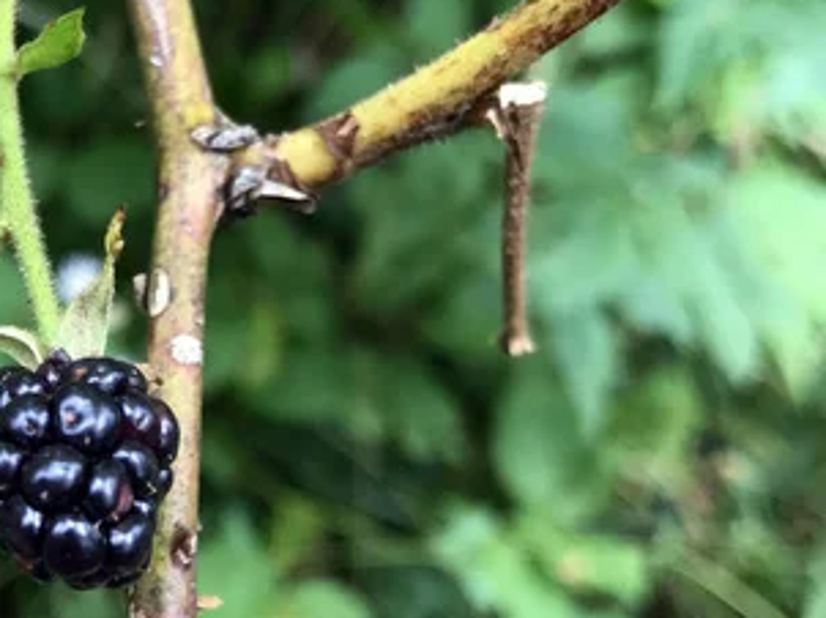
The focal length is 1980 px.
Query: From where the camera is, is the green stem at pixel [6, 102] the more distant one compared to the point at [157, 600]?
Result: yes
Query: Quick one: depth of the ripe black blackberry at pixel [72, 468]? No need to be exact.
Result: around 5 inches
Query: What distance is the point at [47, 501] from the camera at? No need to be exact.
Result: around 5 inches
Query: Less than 2 inches from the camera: is that where the point at [140, 392] is?
Result: no
Query: Distance of the point at [4, 504] from the lens? No need to be exact.
Result: around 5 inches
